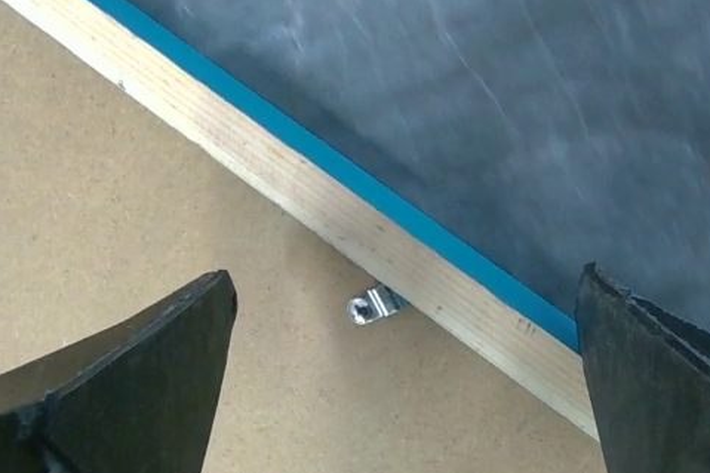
> Relative to the gripper, how far over to the left or right is the small metal clip at x=378, y=303?
left by 0.006 m
